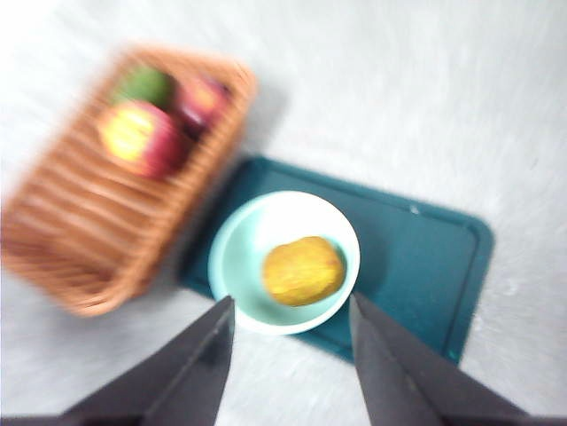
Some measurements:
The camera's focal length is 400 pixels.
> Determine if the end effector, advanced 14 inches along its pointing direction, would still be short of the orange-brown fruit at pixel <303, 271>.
nope
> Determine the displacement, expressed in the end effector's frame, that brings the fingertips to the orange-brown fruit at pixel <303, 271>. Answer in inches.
0.4 inches to the right, 3.6 inches down and 7.3 inches forward
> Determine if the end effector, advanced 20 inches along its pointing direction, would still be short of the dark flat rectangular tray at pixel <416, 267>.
nope
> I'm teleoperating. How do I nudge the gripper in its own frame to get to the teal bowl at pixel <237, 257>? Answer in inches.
1.9 inches to the left, 3.8 inches down and 8.4 inches forward
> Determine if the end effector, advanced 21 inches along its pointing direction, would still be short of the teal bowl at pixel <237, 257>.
nope
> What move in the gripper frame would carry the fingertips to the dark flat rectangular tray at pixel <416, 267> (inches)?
4.4 inches to the right, 4.1 inches down and 8.3 inches forward
